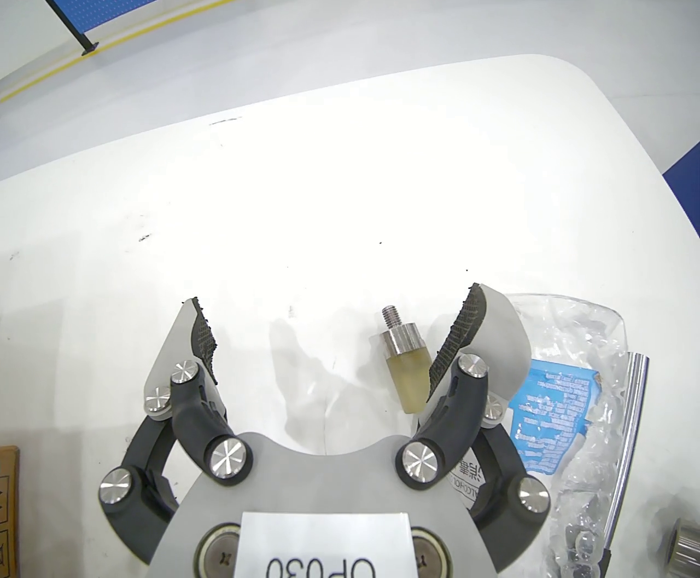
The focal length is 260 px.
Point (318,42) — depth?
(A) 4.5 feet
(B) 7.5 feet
A
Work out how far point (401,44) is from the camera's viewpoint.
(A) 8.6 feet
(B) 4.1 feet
B
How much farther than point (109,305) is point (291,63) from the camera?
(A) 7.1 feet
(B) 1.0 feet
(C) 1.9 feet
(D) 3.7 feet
D
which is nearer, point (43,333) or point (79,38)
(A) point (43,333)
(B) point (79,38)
A
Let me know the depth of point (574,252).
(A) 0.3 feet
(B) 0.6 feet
B
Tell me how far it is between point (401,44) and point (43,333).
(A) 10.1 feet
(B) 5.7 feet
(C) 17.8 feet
B
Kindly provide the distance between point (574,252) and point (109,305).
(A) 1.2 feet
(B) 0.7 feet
A
